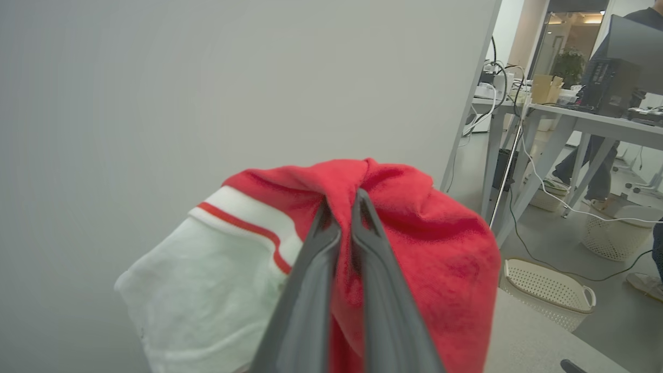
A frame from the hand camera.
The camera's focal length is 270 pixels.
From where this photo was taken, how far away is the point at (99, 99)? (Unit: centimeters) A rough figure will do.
about 34 cm
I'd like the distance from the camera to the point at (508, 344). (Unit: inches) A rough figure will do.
about 20 in
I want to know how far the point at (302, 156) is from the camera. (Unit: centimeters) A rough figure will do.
about 52 cm
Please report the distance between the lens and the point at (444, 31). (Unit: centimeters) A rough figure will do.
about 56 cm
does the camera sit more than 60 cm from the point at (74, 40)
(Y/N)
N
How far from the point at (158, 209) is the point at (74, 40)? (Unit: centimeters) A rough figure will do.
about 25 cm
